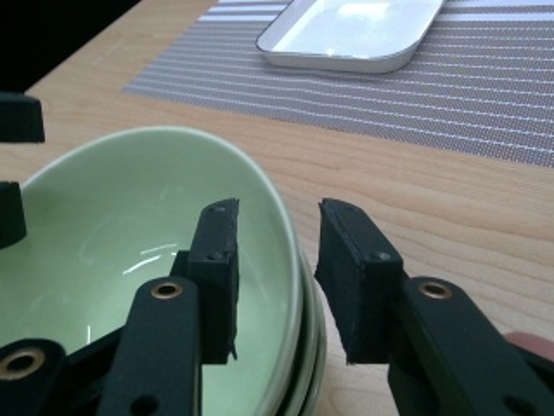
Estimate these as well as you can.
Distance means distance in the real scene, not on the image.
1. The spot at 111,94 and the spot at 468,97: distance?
about 35.7 cm
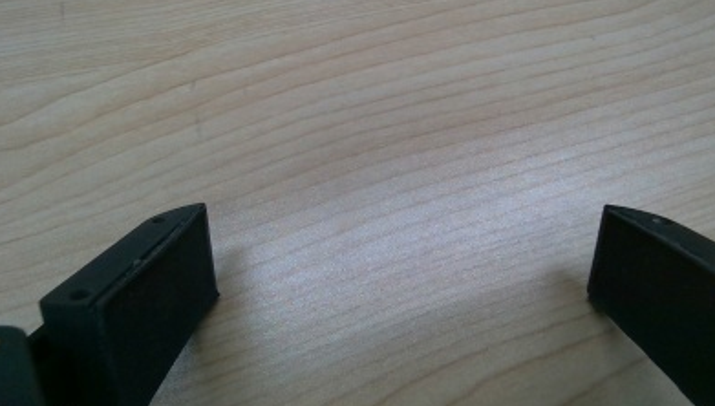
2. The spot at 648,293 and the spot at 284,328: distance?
about 7.6 cm
